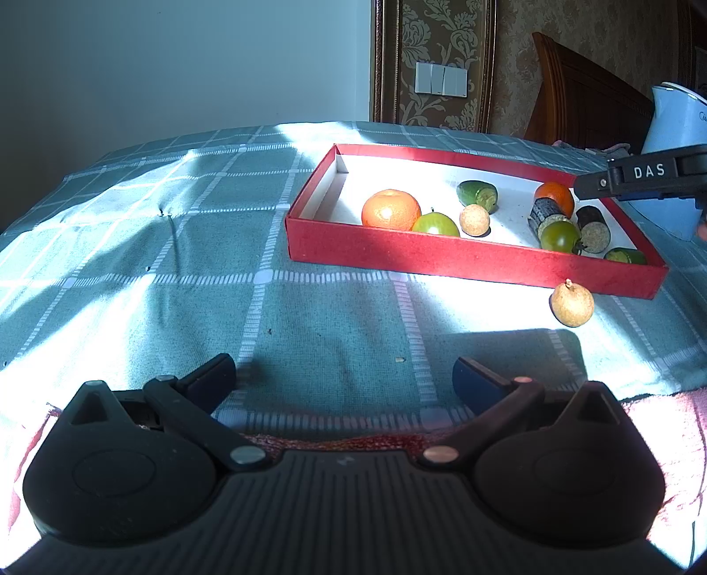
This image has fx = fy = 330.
lens-to-rough tan fruit @ [571, 304] distance:
165 mm.
the spot at pixel [466, 175] z-depth:
339 mm.
true distance the rough tan fruit @ [571, 304] to the spot at pixel [427, 301]:
93 mm.
dist the spot at pixel [305, 86] to the spot at pixel [221, 111]:
224 mm.
the spot at pixel [427, 301]/the spot at pixel [305, 86] closer to camera:
The spot at pixel [427, 301].
